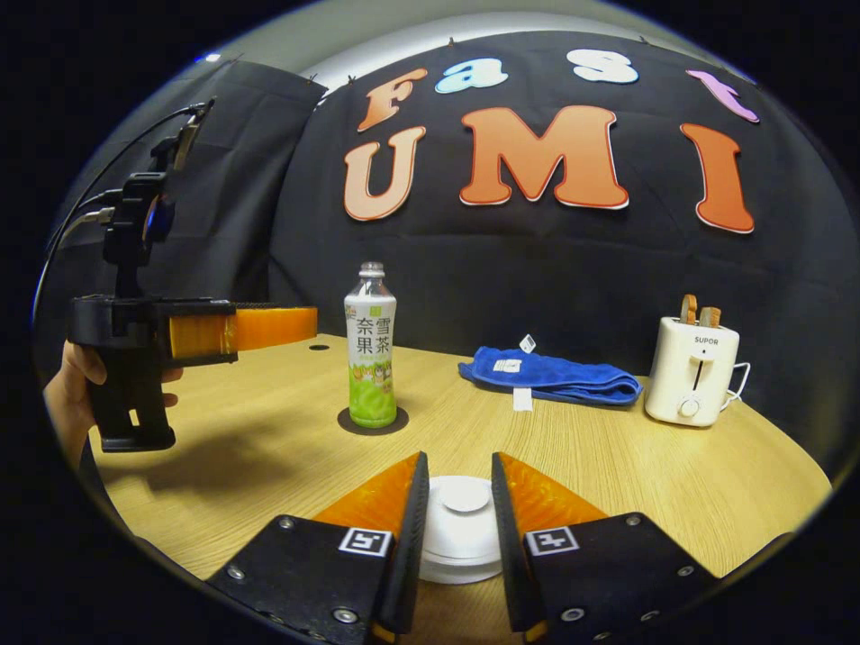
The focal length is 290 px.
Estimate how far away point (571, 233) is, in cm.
51.7
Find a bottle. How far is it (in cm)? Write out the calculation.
Location: (370, 359)
Opposite edges: (348, 344), (393, 344)
Apparent span = 393 - 348 = 45 px
Physical span: about 5.0 cm
Distance = focal length * physical span / apparent span = 290 * 5.0 / 45 = 32.2 cm
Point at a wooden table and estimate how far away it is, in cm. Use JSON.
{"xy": [644, 486], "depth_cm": 19.7}
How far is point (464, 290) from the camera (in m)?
0.64
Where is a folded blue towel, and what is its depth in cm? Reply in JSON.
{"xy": [553, 376], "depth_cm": 46.8}
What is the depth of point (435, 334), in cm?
69.3
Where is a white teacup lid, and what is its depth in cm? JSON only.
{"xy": [460, 531], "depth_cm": 8.8}
